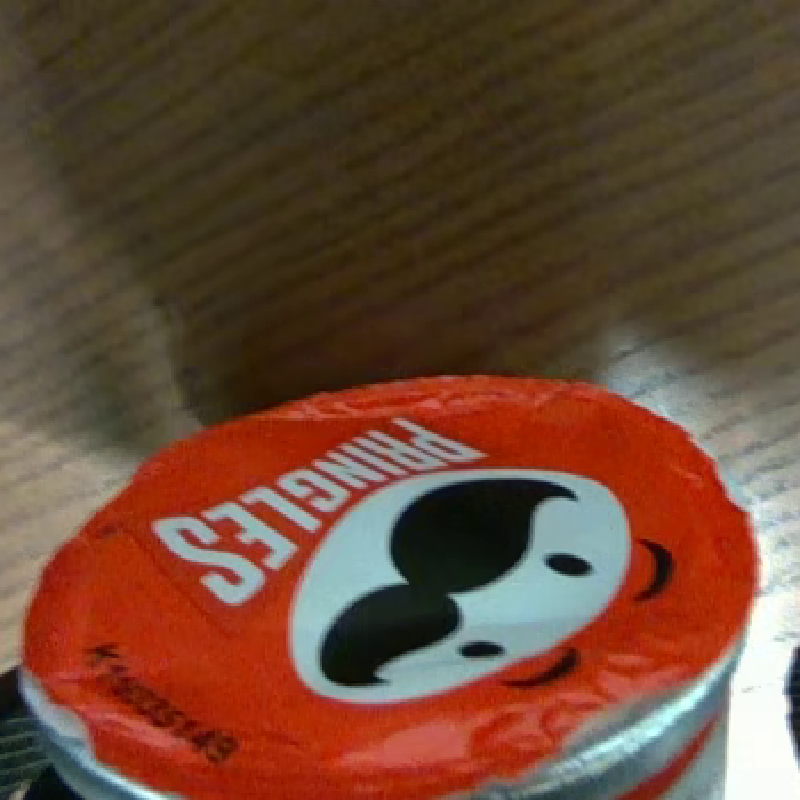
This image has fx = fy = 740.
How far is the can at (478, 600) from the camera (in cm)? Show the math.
Physical size ≈ 6.1 cm
Opposite edges: (33, 600), (750, 600)
Apparent size = 750 − 33 = 717 px
Depth = focal length × physical size ÷ apparent size = 740 × 6.1 ÷ 717 = 6.3 cm
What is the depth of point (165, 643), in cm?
5.9
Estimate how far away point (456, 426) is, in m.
0.081
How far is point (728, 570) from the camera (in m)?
0.061
